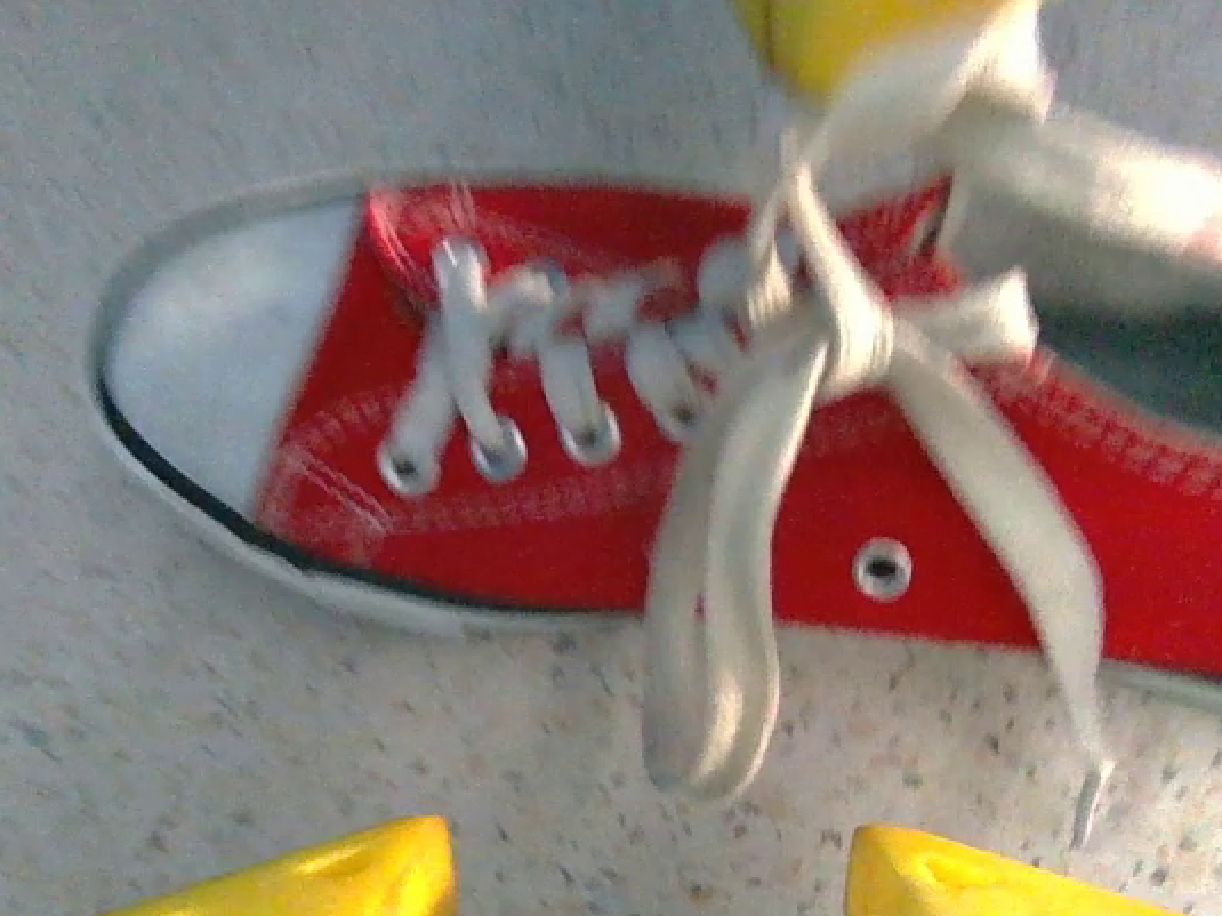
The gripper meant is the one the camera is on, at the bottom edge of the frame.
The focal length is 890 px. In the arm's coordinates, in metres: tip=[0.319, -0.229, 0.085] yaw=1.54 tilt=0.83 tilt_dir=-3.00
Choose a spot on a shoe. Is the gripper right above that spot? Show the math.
Shoe: pixel (464, 405)
Going straight down, the gripper lands at: (719, 871)
Offset right in the image ≈ -0.033 m
Offset up in the image ≈ 0.070 m
Image right, in the arm's axes = (cos(yaw), sin(yaw)) = (cos(1.54), sin(1.54)) = (0.031, 1.000)
Image up, in the arm's axes = (-sin(yaw), cos(yaw)) = (-1.000, 0.031)
Move = offset right * image right + offset up * image up = -0.033 * (0.031, 1.000) + 0.070 * (-1.000, 0.031) = (-0.071, -0.031) m
Goal = tip + move = (0.319, -0.229) + (-0.071, -0.031) = (0.248, -0.260) m
Length of the move = sqrt((-0.071)^2 + (-0.031)^2) = 0.077 m
Lined up (within 0.02 m)? 0.077 >= 0.02, so no
